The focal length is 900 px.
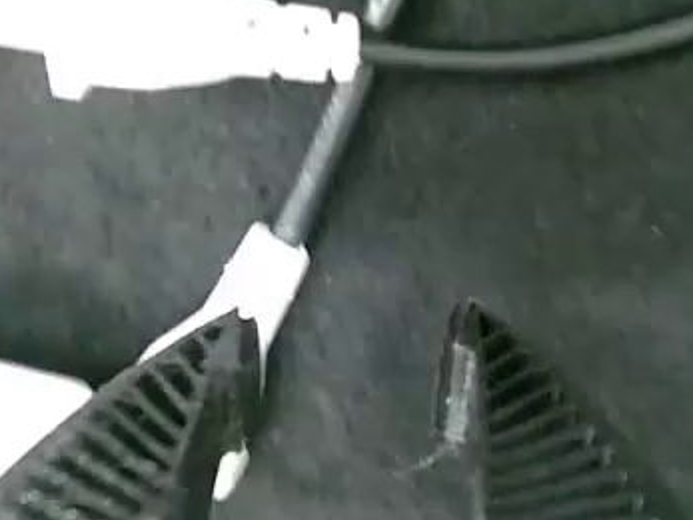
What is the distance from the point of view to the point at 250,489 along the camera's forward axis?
0.157 m

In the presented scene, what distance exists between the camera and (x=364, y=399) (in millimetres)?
148

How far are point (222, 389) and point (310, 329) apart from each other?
3.1 cm

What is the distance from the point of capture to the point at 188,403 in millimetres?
111

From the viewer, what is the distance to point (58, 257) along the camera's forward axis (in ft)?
0.491

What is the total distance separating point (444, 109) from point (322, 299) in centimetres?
3.6

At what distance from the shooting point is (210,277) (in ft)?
0.479

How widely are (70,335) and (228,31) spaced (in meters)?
0.063

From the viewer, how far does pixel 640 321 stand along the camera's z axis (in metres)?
0.136

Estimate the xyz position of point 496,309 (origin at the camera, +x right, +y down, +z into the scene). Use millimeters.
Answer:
(23, 7, 139)

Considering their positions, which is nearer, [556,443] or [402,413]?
[556,443]

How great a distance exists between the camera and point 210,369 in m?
0.118

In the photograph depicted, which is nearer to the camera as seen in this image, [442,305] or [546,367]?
[546,367]

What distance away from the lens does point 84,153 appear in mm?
143

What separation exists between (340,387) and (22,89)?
2.74 inches

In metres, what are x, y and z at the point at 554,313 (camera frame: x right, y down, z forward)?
(0.031, 0.008, 0.138)

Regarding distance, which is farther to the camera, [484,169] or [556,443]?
[484,169]

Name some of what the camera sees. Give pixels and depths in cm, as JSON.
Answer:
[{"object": "white plastic two-prong plug", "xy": [122, 23], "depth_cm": 12.0}]
